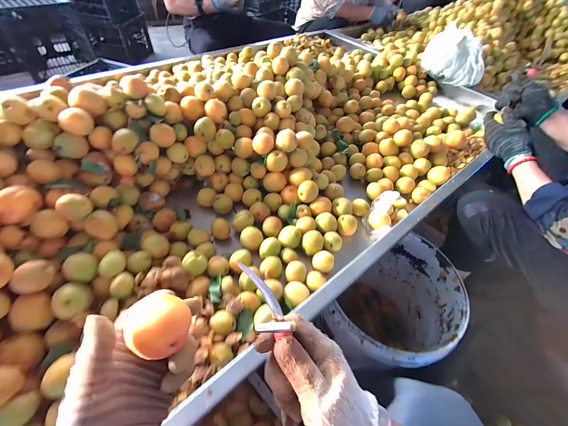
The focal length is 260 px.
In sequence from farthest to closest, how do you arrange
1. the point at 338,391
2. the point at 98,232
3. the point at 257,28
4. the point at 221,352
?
the point at 257,28
the point at 98,232
the point at 221,352
the point at 338,391

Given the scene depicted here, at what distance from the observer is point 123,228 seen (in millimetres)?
494

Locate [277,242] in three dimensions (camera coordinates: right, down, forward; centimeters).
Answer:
(-1.4, 5.9, 51.1)

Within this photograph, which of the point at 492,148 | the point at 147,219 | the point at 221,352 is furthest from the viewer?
the point at 492,148

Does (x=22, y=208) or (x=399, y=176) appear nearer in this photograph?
(x=22, y=208)

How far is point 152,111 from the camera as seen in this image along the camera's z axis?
0.536m

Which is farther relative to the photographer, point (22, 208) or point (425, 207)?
point (425, 207)

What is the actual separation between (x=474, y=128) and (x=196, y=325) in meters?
0.962

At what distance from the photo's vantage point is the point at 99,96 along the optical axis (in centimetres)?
50.9

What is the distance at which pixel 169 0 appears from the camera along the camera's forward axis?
1148 mm

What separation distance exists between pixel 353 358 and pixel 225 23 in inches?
57.94

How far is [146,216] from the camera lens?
0.534 meters

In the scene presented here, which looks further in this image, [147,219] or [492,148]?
[492,148]

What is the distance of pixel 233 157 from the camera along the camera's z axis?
63.0 cm

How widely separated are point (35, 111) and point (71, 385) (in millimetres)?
496

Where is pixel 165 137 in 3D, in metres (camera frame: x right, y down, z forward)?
(-0.248, -0.158, 0.540)

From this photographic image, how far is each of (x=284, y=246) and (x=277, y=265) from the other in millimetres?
50

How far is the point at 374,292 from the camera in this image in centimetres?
82.7

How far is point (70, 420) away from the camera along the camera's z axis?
0.177 m

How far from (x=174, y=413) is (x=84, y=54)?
194.7cm

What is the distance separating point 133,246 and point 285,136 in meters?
0.378

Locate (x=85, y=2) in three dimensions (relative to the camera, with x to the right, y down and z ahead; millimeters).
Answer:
(-1250, -1324, 1619)

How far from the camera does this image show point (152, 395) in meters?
0.228
